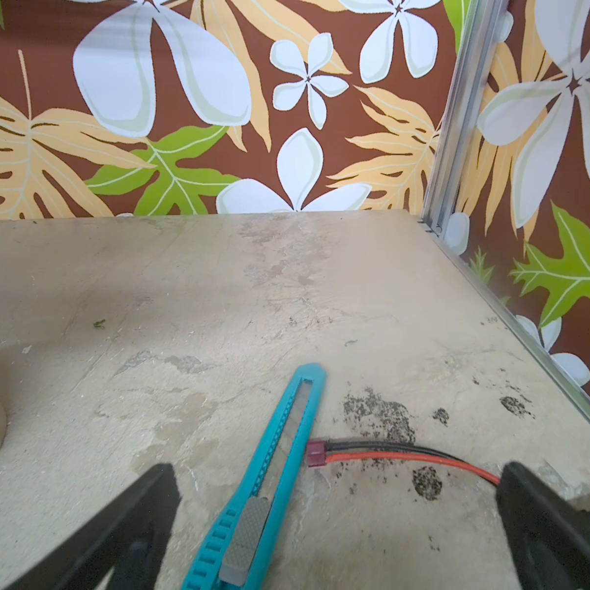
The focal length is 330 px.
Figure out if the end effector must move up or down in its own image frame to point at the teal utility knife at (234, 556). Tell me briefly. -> Nudge it down.
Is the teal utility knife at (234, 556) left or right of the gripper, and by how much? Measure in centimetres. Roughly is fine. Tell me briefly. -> 5 cm to the left, more or less.
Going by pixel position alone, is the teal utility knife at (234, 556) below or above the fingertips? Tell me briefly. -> In the picture, the teal utility knife at (234, 556) is below the fingertips.
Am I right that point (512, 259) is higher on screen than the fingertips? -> Yes.
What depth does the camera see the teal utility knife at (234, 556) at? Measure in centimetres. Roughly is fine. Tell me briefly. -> The teal utility knife at (234, 556) sits about 15 cm away.
